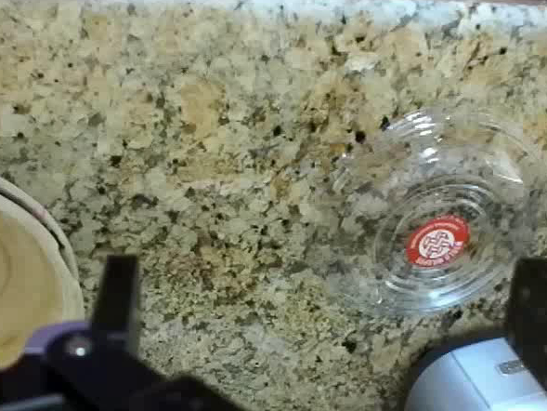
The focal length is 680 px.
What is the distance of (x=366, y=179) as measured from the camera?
0.59 meters

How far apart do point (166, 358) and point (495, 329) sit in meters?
0.35

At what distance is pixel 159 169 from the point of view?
0.53m

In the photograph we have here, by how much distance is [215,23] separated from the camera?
0.49 meters

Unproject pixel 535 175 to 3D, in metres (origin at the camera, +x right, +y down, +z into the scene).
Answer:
(0.227, -0.026, 0.628)

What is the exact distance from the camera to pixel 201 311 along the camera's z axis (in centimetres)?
61.9

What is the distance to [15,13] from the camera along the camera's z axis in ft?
1.46

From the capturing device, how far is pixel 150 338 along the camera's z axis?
0.62 meters

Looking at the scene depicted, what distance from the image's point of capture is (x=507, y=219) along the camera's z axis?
0.63m

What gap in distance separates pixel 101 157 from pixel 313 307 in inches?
10.11

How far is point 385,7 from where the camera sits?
0.52 m

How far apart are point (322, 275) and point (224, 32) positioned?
251mm

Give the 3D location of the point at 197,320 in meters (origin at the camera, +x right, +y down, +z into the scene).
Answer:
(-0.071, 0.106, 0.623)

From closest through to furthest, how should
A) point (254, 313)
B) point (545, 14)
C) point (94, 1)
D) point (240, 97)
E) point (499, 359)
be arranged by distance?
1. point (94, 1)
2. point (240, 97)
3. point (545, 14)
4. point (254, 313)
5. point (499, 359)

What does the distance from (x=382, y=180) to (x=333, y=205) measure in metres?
0.05

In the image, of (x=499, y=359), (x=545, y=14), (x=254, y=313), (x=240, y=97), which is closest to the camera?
(x=240, y=97)

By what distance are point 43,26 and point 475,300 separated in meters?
0.48

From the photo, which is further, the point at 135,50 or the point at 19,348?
the point at 19,348

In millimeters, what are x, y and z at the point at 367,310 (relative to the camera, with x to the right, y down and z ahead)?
(90, 102, 674)

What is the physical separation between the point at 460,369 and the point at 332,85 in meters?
0.33

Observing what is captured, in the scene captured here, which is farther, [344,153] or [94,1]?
[344,153]

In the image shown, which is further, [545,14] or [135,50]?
[545,14]

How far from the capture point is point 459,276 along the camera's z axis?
0.66m
